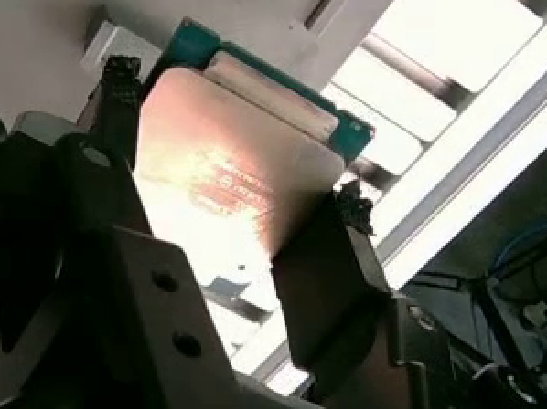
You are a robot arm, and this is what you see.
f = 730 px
### Distance of the cpu at column 231, row 168 from the lens?
Roughly 144 mm.

### how much deeper in the frame is the spot at column 260, row 221 than the spot at column 42, row 313
Roughly 59 mm.

### Looking at this photo, what's the depth of the spot at column 416, row 256?
Roughly 302 mm.

### How far off is the cpu at column 231, row 168 from the spot at column 416, row 256?
Roughly 174 mm.

### how far is the spot at column 81, row 11 from the spot at column 42, row 313 in real life
Roughly 156 mm.

### Tell me the distance from the camera to the spot at column 386, row 57.
Roughly 255 mm.

### Estimate how far from the lens the spot at column 81, row 11 is.
Roughly 226 mm.

### Is it the case that the spot at column 460, row 314 lies farther from the camera than the spot at column 194, row 2?
Yes.

